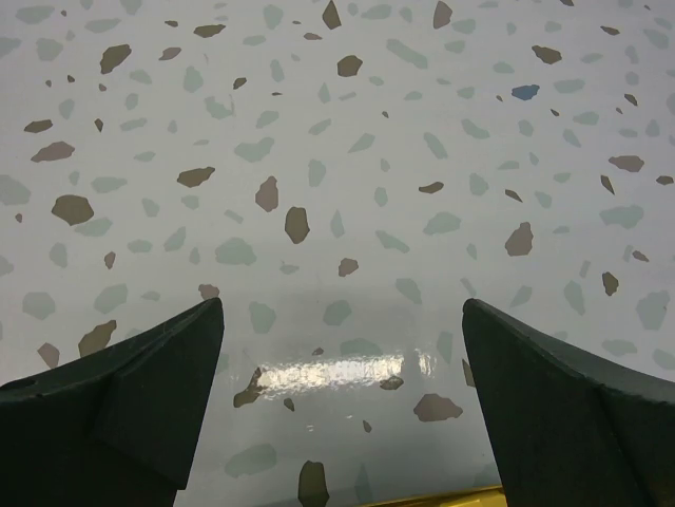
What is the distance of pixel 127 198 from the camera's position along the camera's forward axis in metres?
0.210

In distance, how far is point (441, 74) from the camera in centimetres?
25.6

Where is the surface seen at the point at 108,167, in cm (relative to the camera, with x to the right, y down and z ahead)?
(-12.5, -4.9, 21.6)

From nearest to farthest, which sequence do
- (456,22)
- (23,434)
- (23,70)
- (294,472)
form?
(23,434) → (294,472) → (23,70) → (456,22)

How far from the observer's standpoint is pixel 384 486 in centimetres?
16.8

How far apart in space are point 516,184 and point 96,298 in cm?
22.1

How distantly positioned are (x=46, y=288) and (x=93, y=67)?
0.449 ft

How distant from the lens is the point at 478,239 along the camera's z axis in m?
0.214

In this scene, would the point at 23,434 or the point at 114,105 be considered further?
the point at 114,105

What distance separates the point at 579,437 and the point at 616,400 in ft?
0.048

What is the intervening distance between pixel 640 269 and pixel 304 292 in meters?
0.175

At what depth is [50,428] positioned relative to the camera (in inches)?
2.47

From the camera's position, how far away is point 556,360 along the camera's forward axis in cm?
8.9

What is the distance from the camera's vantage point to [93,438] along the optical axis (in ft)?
0.241

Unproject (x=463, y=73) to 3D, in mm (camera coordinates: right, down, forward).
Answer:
(73, -116, 257)

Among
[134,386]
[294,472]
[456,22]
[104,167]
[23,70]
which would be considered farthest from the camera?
[456,22]

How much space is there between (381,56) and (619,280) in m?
0.187

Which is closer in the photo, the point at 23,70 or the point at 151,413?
the point at 151,413

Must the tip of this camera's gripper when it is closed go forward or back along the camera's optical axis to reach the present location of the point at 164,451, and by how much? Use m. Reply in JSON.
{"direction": "back", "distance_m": 0.048}

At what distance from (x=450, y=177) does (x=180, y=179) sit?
14.4cm

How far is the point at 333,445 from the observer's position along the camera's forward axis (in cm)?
17.3

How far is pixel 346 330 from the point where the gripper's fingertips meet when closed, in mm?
45

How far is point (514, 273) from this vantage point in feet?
0.684

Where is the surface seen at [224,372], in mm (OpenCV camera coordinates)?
(-53, 49, 182)

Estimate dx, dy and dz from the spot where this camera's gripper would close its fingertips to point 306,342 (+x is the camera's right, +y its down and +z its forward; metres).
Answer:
(-0.017, 0.020, 0.039)

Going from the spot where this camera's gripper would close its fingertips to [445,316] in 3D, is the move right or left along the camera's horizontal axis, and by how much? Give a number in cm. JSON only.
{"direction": "right", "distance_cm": 4.9}

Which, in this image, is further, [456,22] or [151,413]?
[456,22]
